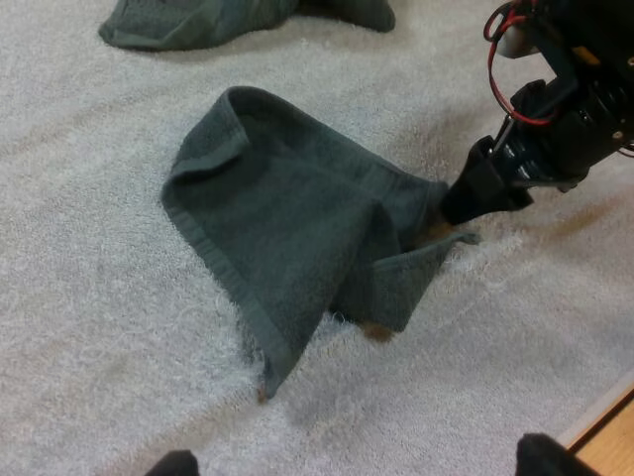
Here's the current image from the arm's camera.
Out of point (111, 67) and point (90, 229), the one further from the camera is point (111, 67).
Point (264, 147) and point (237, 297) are 12 cm apart.
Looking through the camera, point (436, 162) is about 49 cm away.
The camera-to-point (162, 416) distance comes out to 33 cm.
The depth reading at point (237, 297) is 38 cm.
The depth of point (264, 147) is 44 cm.
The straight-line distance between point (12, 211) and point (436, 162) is 31 cm.
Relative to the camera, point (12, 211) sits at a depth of 37 cm.
